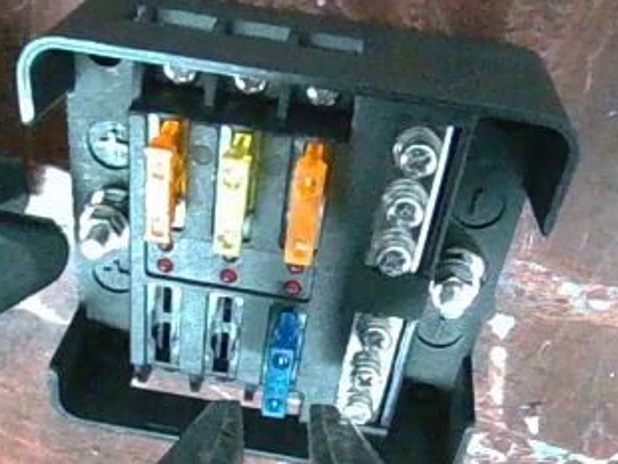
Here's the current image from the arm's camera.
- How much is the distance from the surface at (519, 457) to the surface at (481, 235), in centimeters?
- 7.8cm
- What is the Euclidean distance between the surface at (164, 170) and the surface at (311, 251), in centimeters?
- 2.9cm
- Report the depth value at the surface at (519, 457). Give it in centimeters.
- 19.9cm
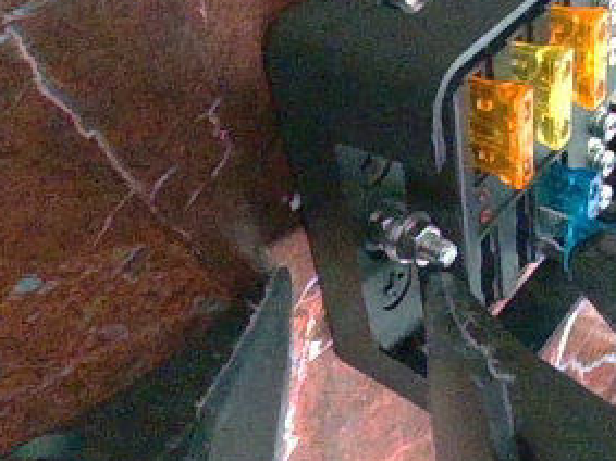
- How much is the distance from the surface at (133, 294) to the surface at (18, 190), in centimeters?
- 2.8cm
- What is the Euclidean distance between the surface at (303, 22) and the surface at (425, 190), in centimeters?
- 3.6cm
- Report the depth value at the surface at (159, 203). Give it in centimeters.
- 12.6cm
